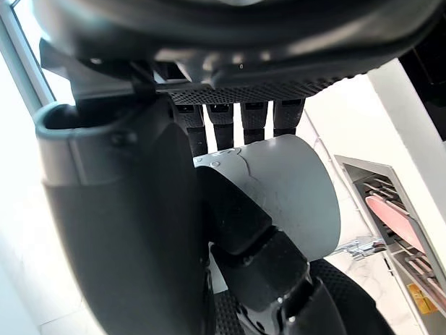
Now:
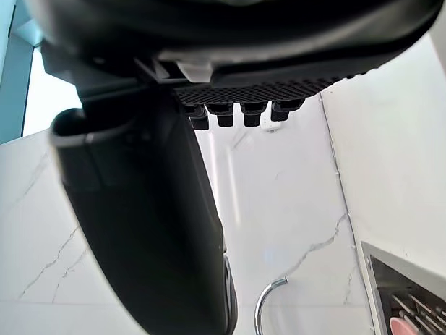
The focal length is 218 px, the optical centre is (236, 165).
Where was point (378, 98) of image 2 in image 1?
hidden
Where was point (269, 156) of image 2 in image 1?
hidden
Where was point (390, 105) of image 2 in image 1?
hidden
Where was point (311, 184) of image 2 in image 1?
hidden
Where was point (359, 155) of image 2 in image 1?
[317, 96]
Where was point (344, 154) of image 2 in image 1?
hidden
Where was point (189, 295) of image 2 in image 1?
on the gripper
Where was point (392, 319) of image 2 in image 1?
[367, 200]
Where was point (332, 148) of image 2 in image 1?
hidden
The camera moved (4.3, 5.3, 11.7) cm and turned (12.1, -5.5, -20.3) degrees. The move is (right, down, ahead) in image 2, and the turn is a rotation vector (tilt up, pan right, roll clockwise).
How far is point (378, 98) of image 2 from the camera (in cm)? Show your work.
In image 1: hidden, so can't triangulate
Depth by eye ≈ 32.9 cm
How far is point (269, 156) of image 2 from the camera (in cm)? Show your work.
In image 1: hidden, so can't triangulate
Depth by eye ≈ 75.9 cm
